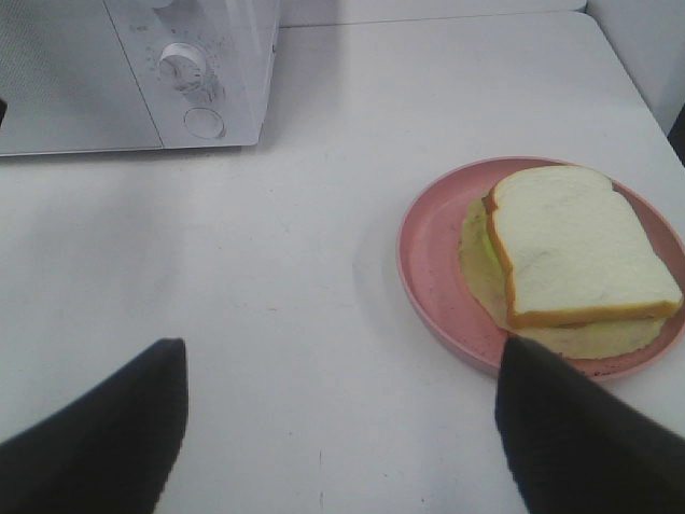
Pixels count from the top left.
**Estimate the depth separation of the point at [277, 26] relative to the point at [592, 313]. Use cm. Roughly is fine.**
27

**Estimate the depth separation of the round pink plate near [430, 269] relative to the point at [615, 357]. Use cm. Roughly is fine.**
6

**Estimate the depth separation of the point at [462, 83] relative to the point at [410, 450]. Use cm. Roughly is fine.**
24

